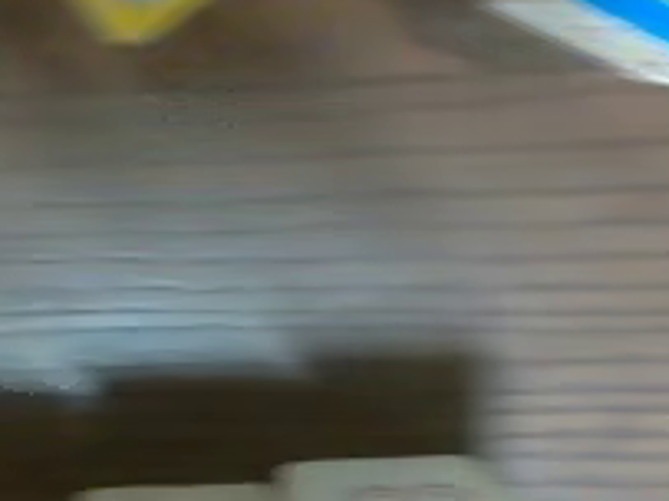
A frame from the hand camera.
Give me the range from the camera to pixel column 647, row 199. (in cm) 16.6
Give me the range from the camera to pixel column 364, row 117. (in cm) 15.5
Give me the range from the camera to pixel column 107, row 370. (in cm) 15.5
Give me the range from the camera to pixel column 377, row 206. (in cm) 15.8
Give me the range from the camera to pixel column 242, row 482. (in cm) 16.3
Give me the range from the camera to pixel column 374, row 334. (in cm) 16.2
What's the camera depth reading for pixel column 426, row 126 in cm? 15.7
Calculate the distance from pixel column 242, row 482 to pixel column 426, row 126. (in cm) 6.0
